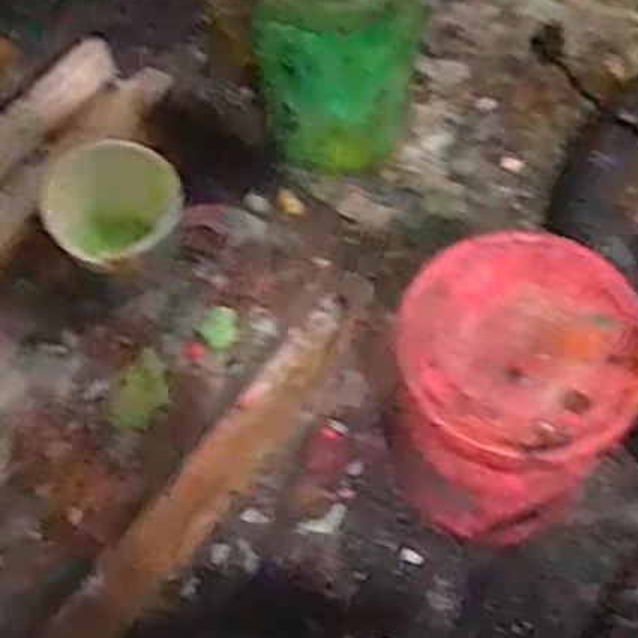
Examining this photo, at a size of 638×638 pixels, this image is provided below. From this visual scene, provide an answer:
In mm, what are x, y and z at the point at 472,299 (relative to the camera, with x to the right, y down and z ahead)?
(83, -11, 510)

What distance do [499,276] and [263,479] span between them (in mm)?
238

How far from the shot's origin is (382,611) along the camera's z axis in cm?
61.4

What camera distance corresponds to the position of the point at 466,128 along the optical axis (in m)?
0.83

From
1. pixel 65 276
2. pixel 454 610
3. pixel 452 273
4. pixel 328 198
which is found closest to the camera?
pixel 452 273

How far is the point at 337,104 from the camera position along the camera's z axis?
0.71 m

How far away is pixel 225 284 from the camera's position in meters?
0.71

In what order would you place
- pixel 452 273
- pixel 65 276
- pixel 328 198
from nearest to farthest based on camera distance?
pixel 452 273 < pixel 65 276 < pixel 328 198

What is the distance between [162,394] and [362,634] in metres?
0.21

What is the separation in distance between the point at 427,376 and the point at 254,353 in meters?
0.23

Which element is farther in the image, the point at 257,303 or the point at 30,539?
the point at 257,303

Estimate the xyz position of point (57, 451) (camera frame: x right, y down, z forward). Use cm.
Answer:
(-17.8, 9.0, 64.3)

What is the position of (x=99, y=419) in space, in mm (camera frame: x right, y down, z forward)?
(-152, 70, 656)

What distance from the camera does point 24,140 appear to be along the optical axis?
2.496 feet

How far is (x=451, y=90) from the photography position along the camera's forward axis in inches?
32.83

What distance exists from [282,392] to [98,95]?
0.30 meters

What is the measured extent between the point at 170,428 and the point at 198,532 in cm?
7.5

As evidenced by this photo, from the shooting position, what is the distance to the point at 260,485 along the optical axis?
0.65 m

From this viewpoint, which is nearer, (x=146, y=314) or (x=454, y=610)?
(x=454, y=610)

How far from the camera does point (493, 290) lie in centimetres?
51.2

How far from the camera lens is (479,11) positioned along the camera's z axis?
0.88 meters

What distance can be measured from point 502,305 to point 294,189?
29.4 cm
